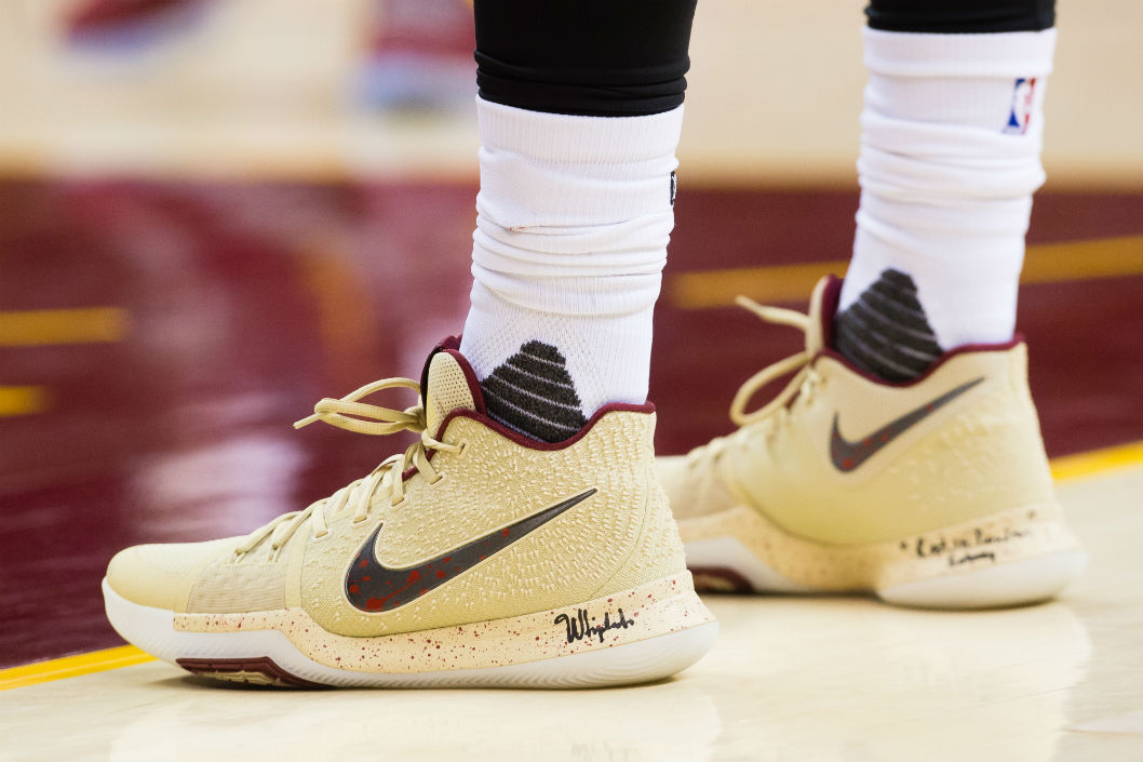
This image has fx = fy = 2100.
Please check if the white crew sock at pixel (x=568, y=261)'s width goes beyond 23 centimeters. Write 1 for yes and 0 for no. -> 0
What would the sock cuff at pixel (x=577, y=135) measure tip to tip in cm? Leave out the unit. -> 9.7
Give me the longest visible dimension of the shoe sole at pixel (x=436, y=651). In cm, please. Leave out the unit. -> 29.7
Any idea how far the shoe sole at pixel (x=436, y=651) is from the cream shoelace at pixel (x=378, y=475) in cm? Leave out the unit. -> 10.2
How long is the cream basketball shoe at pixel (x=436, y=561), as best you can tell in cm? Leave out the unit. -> 29.2
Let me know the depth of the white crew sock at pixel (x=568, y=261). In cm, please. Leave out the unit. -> 104.5
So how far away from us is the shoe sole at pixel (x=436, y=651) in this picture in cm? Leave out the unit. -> 107.5
